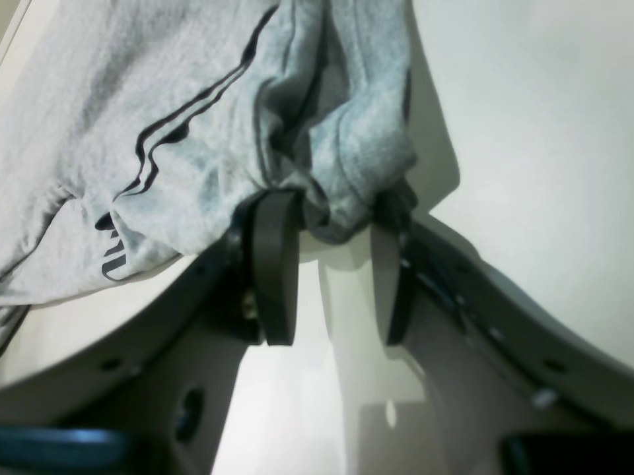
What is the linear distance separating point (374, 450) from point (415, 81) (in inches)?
4.49

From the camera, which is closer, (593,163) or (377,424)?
(593,163)

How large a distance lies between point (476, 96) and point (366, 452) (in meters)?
0.11

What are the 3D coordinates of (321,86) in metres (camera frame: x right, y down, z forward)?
(0.002, -0.053, 0.127)

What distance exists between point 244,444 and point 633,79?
168 mm

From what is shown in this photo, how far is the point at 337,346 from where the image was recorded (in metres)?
0.12

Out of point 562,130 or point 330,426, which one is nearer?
point 562,130

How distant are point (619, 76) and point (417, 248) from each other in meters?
0.06

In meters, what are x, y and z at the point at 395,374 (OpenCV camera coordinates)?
(0.024, 0.041, 0.107)

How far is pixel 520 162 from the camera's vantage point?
0.09 meters

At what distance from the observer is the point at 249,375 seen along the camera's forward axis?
0.15 m

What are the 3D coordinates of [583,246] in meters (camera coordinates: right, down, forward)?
(0.062, 0.002, 0.079)

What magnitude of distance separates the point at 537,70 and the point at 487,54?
0.01 m

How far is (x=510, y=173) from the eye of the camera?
0.298 ft

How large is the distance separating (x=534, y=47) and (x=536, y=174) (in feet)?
0.12

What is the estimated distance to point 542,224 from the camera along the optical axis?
3.34 inches

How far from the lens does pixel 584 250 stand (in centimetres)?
7.9

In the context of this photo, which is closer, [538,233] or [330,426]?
[538,233]

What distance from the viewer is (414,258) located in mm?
80

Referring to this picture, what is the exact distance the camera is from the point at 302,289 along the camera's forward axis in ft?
0.44

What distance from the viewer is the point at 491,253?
92 mm
